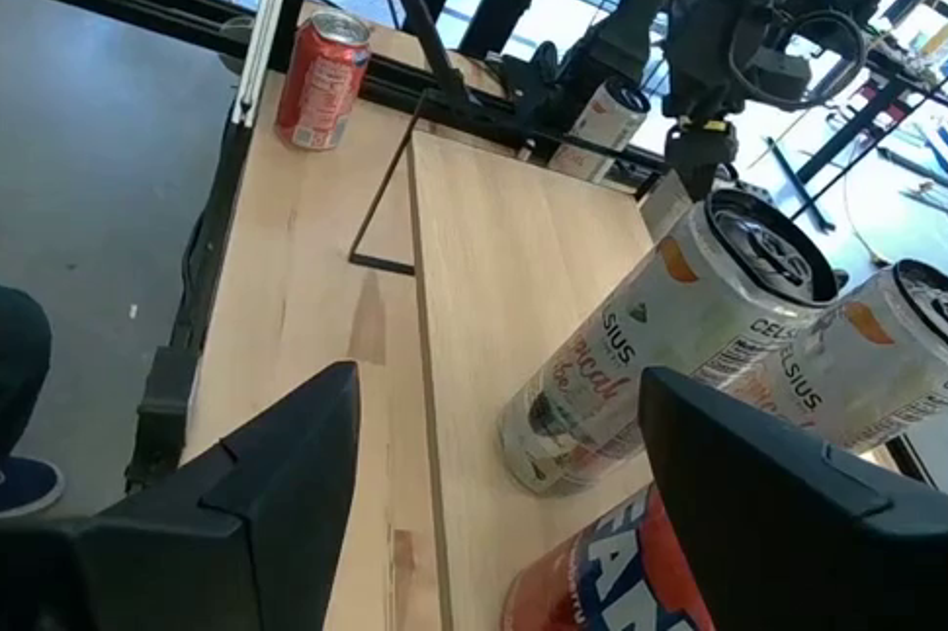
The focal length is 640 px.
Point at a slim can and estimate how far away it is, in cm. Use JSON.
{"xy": [730, 286], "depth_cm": 20.2}
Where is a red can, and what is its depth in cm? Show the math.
Location: (331, 57)
Opposite edges: (307, 148), (341, 11)
Size in pixels = sqrt((341 - 307)**2 + (148 - 11)**2) = 141 px
Physical size ~ 12.7 cm
Distance from the camera = focal length * physical size / size in pixels = 640 * 12.7 / 141 = 57.6 cm
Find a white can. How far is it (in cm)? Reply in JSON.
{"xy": [608, 122], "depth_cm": 65.0}
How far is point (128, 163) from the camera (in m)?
1.646
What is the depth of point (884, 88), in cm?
308.2
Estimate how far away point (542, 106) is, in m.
0.790
